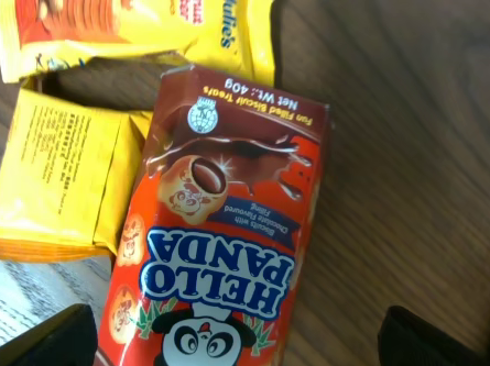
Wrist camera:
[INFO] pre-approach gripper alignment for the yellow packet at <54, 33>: 2.8 inches to the left, 2.7 inches up
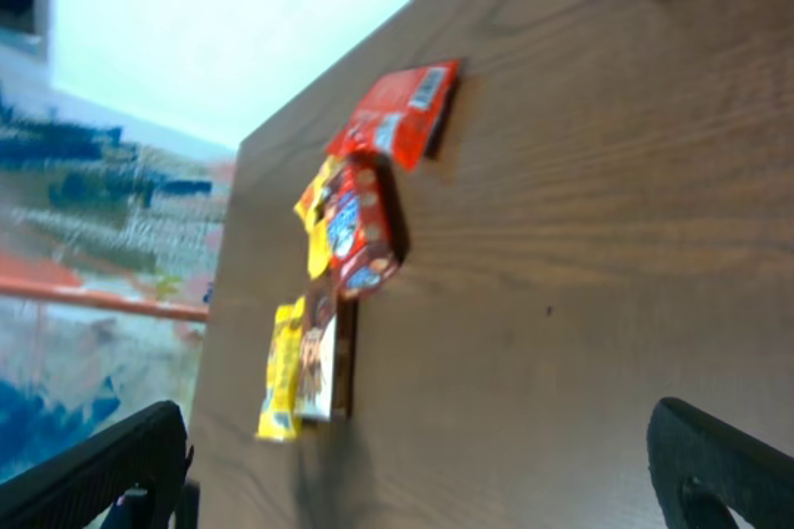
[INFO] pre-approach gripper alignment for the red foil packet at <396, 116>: 0.6 inches to the left, 0.3 inches up
